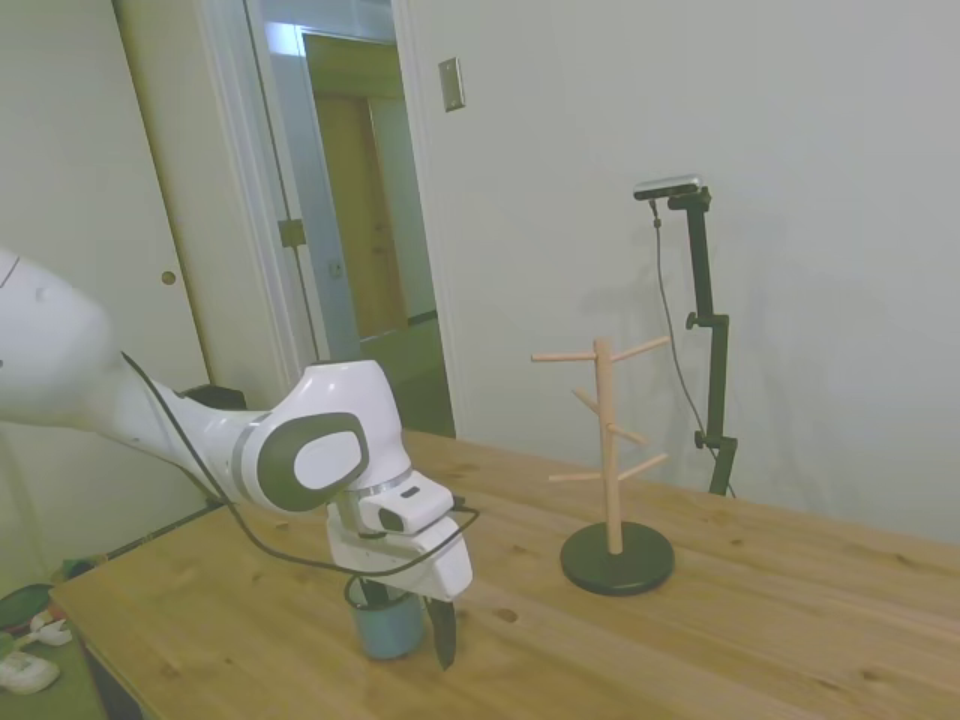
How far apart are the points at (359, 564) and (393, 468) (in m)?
0.148
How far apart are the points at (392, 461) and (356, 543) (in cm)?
13.2
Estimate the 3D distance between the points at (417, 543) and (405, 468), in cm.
7.9
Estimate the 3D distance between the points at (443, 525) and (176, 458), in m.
0.265
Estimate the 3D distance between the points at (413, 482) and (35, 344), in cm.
35.0
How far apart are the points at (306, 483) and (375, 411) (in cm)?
10.4
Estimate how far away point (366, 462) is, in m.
0.568
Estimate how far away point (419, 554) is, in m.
0.596
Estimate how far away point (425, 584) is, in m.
0.598
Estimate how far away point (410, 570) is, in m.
0.610
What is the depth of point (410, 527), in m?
0.565
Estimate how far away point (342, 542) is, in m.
0.684
